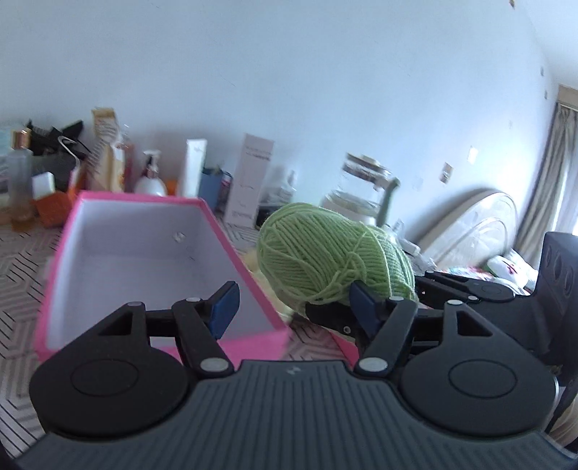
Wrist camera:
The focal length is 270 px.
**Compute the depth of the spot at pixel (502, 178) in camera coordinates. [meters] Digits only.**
1.32

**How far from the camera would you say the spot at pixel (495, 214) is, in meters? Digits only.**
1.32

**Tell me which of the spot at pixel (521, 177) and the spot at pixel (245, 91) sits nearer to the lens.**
spot at pixel (245, 91)

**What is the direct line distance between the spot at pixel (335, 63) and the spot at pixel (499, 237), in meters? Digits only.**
1.69

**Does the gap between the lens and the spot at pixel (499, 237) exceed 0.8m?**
yes

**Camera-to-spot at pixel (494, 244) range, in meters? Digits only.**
1.52

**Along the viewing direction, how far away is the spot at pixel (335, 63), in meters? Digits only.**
0.66

